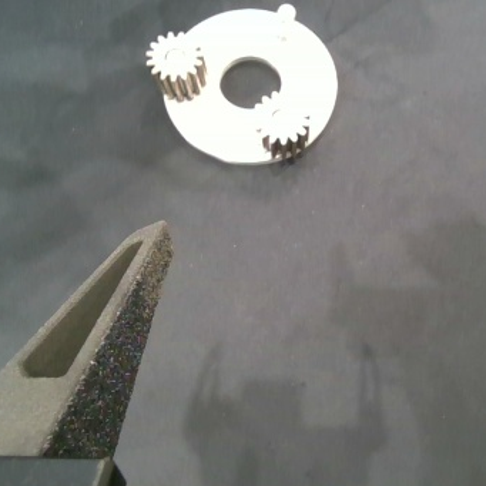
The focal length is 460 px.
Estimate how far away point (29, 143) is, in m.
0.35
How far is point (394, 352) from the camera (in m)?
0.33
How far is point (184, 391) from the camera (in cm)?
31.6
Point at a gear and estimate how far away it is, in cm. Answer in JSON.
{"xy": [176, 61], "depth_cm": 34.1}
